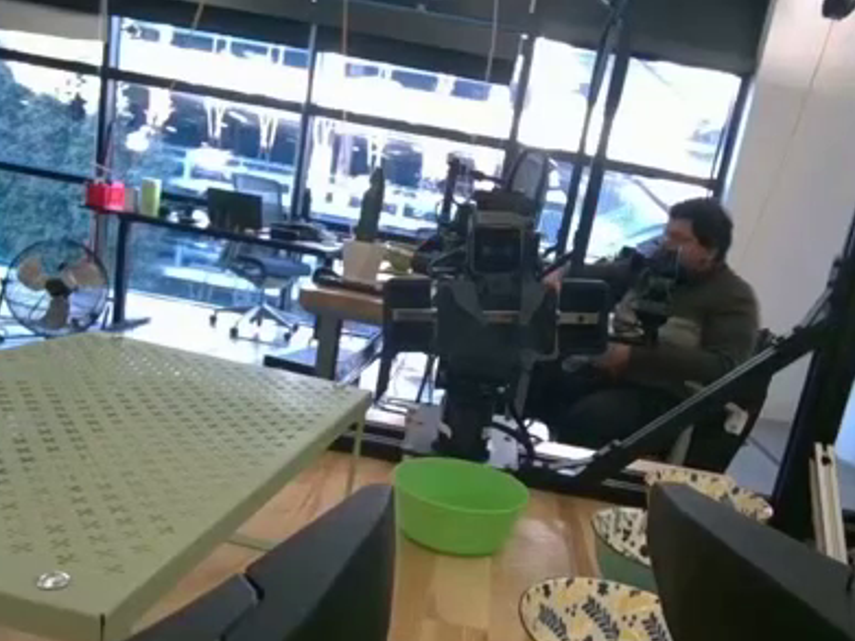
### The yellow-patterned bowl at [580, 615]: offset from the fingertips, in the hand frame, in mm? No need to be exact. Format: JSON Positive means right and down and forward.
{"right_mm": 66, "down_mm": 239, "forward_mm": 292}

